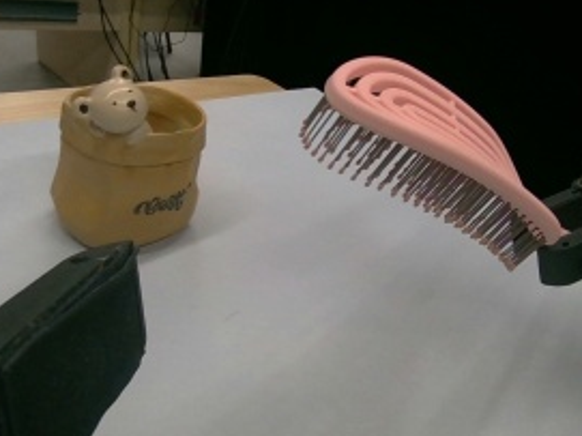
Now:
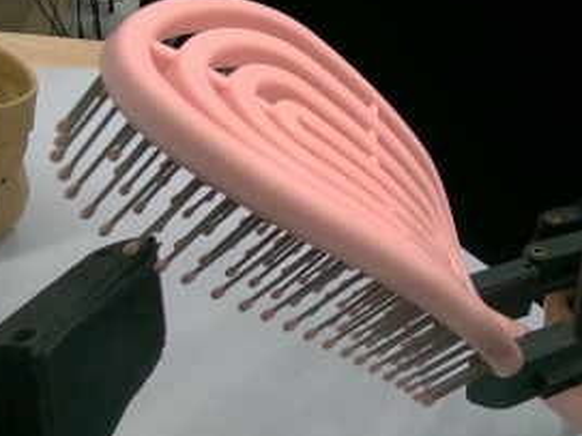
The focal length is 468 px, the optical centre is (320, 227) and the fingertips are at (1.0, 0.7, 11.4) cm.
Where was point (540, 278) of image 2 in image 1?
out of view
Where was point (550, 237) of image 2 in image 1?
out of view
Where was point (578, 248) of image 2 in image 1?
out of view
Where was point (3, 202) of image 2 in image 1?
[188, 201]
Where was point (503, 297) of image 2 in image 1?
[559, 213]
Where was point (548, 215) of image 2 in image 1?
out of view
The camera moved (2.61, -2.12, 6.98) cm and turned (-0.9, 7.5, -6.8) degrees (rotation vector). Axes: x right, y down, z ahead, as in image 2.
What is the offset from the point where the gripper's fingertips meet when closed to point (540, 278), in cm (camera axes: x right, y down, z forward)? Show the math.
Match in image 1: out of view, so can't triangulate
Depth by eye ≈ 17.2 cm
Right of the camera = (x - centre x) · depth / focal length = (540 - 320) · 17.2 / 468 = 8.1 cm
Down from the camera = (y - centre y) · depth / focal length = (278 - 227) · 17.2 / 468 = 1.9 cm
Offset = (right, down, depth) - fingertips = (8.1, 1.9, 17.2) - (1.0, 0.7, 11.4) = (7.1, 1.2, 5.8) cm
If I closed now, would that point be between the fingertips? no
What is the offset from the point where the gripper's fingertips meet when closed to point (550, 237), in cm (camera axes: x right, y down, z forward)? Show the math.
Match in image 1: out of view, so can't triangulate
Depth by eye ≈ 18.7 cm
Right of the camera = (x - centre x) · depth / focal length = (550 - 320) · 18.7 / 468 = 9.2 cm
Down from the camera = (y - centre y) · depth / focal length = (237 - 227) · 18.7 / 468 = 0.4 cm
Offset = (right, down, depth) - fingertips = (9.2, 0.4, 18.7) - (1.0, 0.7, 11.4) = (8.2, -0.3, 7.3) cm
If I closed now, would that point be between the fingertips? no
